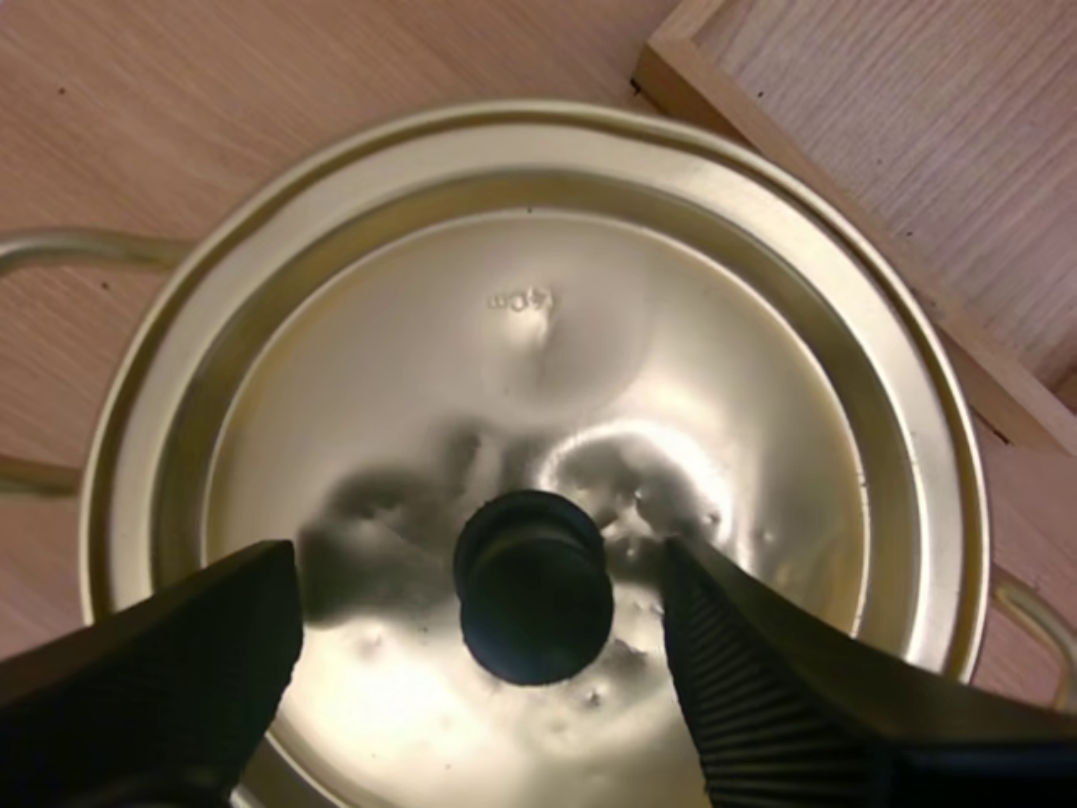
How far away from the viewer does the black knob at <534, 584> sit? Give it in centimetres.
10.7cm
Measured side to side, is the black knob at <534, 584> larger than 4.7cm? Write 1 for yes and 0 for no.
0
